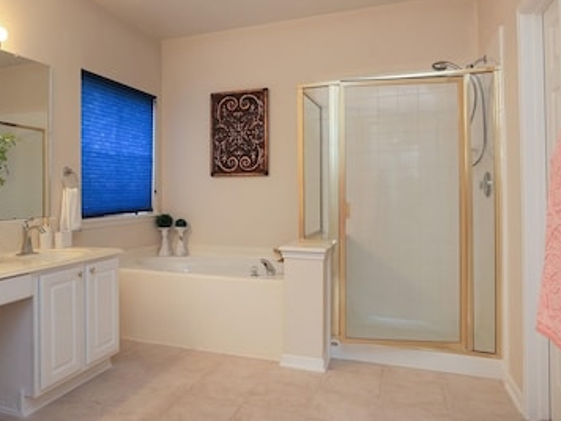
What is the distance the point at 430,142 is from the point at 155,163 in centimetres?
241

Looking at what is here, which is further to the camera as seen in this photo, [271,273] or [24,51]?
[271,273]

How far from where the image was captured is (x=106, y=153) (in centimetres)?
365

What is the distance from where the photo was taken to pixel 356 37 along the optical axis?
409cm

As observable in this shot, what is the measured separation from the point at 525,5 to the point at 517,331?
1644 mm

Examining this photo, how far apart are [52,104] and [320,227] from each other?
6.69 ft

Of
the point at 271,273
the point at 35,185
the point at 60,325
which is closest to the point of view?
the point at 60,325

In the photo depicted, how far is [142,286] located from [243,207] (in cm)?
126

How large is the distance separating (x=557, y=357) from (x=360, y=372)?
1.06 m

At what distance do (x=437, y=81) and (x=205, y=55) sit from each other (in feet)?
6.97

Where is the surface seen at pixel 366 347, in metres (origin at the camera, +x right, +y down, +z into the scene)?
(0.53, 0.89, 3.43)

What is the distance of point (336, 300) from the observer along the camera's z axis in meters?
3.42

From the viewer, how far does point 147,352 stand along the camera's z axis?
131 inches

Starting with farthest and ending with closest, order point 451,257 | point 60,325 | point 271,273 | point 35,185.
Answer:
point 271,273
point 451,257
point 35,185
point 60,325

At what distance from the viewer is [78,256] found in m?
2.58

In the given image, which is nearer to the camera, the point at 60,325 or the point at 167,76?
the point at 60,325

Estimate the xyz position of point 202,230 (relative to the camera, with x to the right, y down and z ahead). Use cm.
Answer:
(-75, 19, 451)

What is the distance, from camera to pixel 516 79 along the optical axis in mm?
2679

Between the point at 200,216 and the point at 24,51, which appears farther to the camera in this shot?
the point at 200,216

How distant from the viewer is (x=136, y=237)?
4.10 meters

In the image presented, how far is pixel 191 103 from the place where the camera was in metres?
4.47

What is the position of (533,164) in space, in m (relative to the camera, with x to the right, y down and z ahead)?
(1.18, -0.23, 2.54)

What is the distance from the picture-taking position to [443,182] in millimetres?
3446
